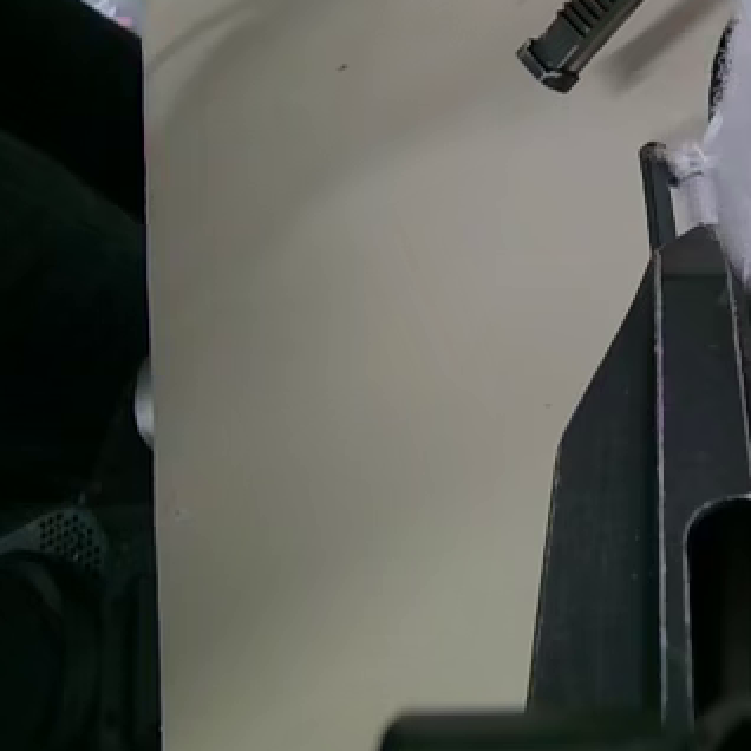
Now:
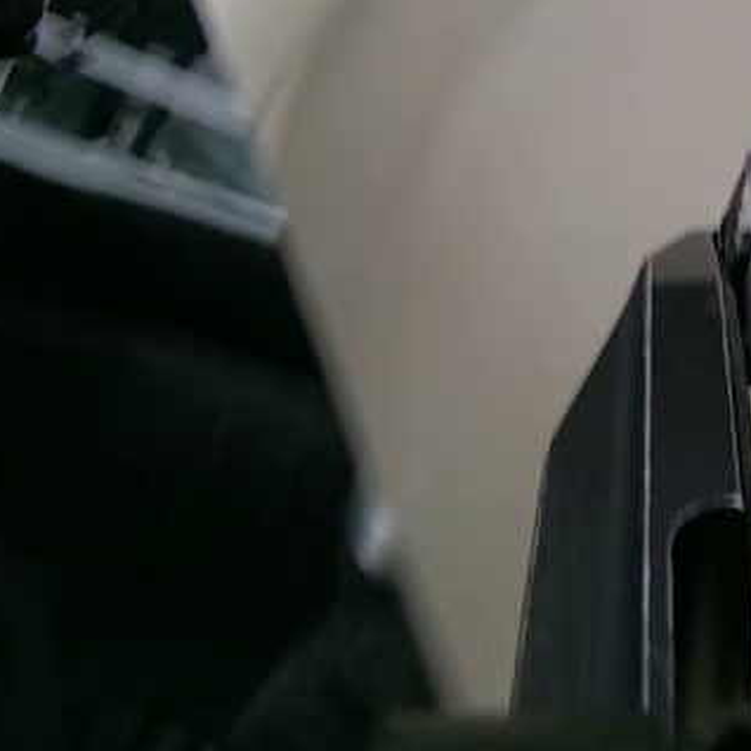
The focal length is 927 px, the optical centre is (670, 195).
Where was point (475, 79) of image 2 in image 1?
[329, 226]
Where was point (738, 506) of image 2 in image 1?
on the gripper
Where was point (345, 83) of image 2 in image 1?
[232, 131]
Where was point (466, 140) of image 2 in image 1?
[304, 277]
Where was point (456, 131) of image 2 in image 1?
[300, 262]
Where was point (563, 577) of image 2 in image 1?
on the gripper
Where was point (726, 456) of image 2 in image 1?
on the gripper
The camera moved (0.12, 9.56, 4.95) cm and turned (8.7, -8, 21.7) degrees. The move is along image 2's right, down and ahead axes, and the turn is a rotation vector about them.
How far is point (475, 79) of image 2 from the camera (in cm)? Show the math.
Same point in image 1: (329, 226)
Lens distortion: small
Corrected for the turn = (329, 226) rotated by (-8.7, 8, -21.7) degrees = (521, 461)
Parallax in y = 461 - 79 = 382 px
Pixels from centre = 461 - 195 = 266 px
Depth = (focal length · move down - pixels from centre · move ahead) / parallax = (927 · 9.56 - 266 · 4.95) / 382 = (8862.12 - 1316.7) / 382 = 7545.42 / 382 = 19.8 cm
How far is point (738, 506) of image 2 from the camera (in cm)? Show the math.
Same point in image 1: it moves with the camera, so can't triangulate
Depth by eye ≈ 6.2 cm
